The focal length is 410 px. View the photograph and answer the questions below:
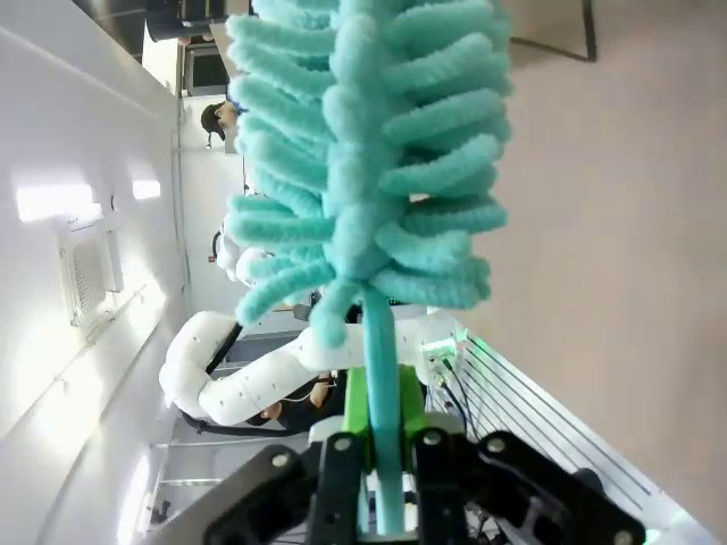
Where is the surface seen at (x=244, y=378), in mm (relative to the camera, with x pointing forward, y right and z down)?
(876, -268, 218)

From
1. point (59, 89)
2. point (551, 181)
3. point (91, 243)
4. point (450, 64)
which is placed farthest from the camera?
point (91, 243)

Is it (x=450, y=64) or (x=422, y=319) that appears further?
(x=422, y=319)

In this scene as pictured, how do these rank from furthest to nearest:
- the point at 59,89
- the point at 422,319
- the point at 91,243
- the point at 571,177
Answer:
the point at 91,243 → the point at 59,89 → the point at 422,319 → the point at 571,177

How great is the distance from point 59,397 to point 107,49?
115.16 inches

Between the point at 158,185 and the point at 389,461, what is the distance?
5.351 meters

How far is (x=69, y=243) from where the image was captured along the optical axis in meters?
2.343

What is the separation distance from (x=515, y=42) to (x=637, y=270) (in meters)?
0.315

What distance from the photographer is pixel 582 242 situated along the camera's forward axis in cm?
37.1

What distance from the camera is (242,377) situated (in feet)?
2.889

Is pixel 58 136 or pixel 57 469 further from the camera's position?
pixel 58 136

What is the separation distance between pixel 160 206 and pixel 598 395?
5.305m

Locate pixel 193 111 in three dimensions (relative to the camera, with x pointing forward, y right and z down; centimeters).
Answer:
(542.3, -255.9, -255.3)

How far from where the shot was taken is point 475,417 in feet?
2.934

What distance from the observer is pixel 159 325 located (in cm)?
438.4

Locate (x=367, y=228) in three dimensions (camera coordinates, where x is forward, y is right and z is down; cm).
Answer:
(10.2, 0.1, -1.3)

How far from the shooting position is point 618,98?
0.290m

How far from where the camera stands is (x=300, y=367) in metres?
0.924

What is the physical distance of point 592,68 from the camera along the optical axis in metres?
0.312

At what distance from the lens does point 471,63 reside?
3.52 inches

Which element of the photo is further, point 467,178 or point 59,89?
point 59,89

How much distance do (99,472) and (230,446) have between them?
1781mm

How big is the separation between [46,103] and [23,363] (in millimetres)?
1633
